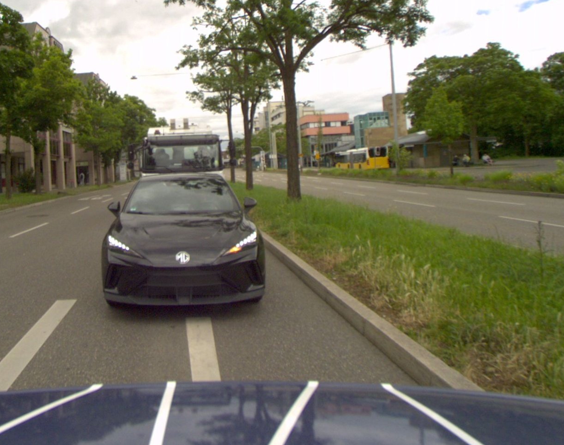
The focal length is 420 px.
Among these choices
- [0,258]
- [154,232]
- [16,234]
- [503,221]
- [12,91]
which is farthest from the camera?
[12,91]

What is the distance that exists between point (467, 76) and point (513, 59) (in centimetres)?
434

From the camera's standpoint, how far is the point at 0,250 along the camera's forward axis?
8452 mm

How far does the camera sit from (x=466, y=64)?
52751 mm

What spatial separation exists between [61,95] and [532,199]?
2317 cm

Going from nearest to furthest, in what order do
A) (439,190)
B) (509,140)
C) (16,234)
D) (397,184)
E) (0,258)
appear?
1. (0,258)
2. (16,234)
3. (439,190)
4. (397,184)
5. (509,140)

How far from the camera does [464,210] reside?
1588 cm

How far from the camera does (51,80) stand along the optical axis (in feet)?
69.2

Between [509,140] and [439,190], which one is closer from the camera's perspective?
[439,190]

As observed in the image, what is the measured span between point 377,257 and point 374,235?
179 cm

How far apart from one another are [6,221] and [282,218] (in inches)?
412

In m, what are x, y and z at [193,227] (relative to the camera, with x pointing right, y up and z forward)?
(-1.10, -0.07, 4.94)

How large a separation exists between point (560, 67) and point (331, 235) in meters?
71.0

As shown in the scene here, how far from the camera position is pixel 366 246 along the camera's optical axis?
7632mm

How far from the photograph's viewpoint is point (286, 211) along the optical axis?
12343 mm

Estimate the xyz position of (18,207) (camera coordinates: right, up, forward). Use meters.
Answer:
(-12.22, 0.56, 17.08)

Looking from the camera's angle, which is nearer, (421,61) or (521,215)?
(521,215)

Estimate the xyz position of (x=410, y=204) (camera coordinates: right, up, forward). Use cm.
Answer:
(450, 80, 1785)

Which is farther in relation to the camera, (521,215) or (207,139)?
(521,215)

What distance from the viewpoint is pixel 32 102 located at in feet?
66.5

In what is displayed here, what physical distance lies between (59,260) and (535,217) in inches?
501

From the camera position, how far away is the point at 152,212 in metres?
6.20

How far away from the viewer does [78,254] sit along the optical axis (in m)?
8.06
